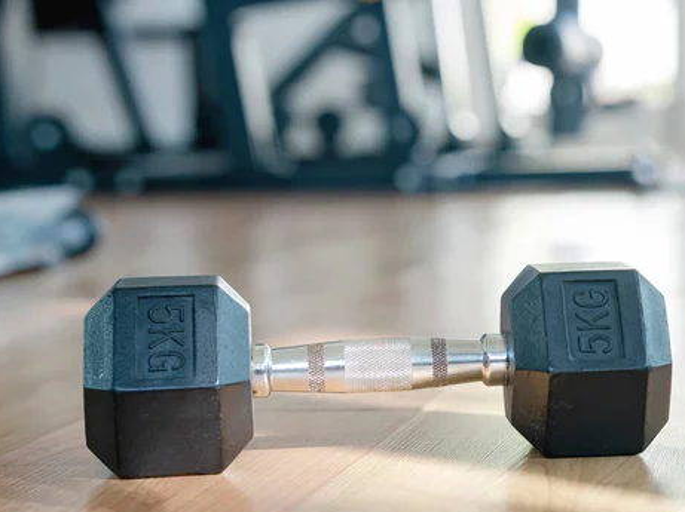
width of the black hexagonal weight plate at [168, 376] (inches) = 2.9
the dumbbell size along longest axis (inches) = 10.3
estimated 3D distance, the black hexagonal weight plate at [168, 376] to the knurled metal grip at [379, 365] (inches) = 4.1
the knurled metal grip length estimate (inches) = 4.7
